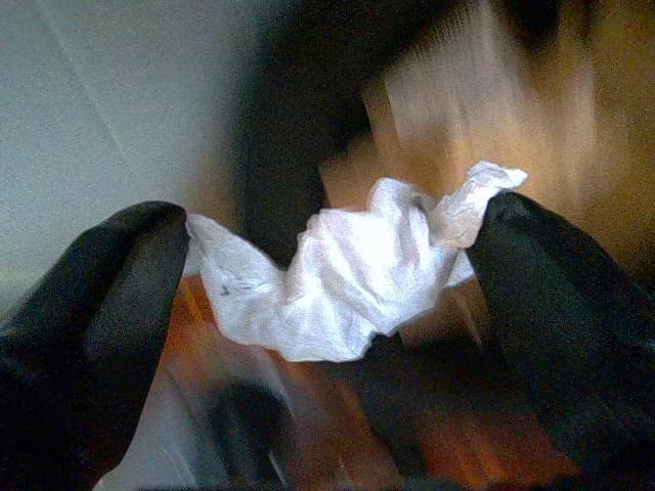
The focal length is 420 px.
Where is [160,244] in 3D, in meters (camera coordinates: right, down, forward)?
(-0.034, 0.001, 0.085)

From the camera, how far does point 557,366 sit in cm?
7.0

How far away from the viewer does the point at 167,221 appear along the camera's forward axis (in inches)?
3.55

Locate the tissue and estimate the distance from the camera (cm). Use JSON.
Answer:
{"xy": [348, 272], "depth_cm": 10.3}

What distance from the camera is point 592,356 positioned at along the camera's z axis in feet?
0.204

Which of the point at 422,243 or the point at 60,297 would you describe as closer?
the point at 60,297

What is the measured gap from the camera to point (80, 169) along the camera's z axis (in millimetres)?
300

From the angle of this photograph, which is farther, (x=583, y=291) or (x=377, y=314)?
(x=377, y=314)

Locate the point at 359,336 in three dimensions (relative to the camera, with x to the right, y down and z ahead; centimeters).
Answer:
(0.9, 2.7, 11.6)

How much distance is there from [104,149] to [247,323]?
0.243m

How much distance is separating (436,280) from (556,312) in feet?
0.108

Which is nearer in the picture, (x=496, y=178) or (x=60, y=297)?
(x=60, y=297)

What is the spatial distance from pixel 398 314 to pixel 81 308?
0.071 metres

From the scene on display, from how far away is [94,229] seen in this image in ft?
0.251

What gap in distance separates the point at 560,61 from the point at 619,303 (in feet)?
0.867

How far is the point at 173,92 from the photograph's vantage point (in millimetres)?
277

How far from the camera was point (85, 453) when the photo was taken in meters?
0.063

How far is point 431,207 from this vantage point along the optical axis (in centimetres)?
10.1
